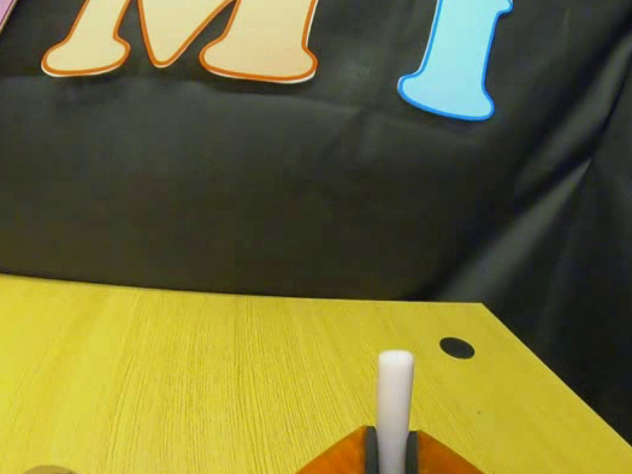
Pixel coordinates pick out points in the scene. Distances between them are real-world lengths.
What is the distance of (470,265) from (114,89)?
697 mm

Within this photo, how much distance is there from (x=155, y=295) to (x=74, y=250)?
151 millimetres

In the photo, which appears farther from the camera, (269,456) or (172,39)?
(172,39)

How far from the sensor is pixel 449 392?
0.431 metres

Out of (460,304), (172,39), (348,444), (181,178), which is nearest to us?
(348,444)

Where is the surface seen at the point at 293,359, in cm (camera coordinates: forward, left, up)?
(46.2, 3.3, -17.2)

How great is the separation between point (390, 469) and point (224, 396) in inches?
12.10

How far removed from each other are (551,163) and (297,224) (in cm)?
50.1

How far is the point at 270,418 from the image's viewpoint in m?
0.356

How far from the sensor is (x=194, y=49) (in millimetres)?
413

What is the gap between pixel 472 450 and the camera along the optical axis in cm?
33.0

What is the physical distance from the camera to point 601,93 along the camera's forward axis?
566 mm

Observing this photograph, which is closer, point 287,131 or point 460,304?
point 287,131

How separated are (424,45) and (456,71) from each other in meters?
0.071

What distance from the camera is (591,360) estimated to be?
61.9 cm

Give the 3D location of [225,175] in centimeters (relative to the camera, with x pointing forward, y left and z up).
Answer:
(50.4, 12.3, 9.5)

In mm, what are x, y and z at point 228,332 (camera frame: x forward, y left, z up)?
(489, 120, -139)

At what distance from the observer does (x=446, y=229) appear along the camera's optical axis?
643 mm

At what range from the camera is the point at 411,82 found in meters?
0.503

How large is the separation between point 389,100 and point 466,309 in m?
0.456

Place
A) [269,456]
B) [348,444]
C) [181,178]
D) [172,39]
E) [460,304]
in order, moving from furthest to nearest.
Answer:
[460,304], [181,178], [172,39], [269,456], [348,444]

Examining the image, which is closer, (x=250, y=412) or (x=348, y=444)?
(x=348, y=444)

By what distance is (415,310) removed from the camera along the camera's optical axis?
2.118ft
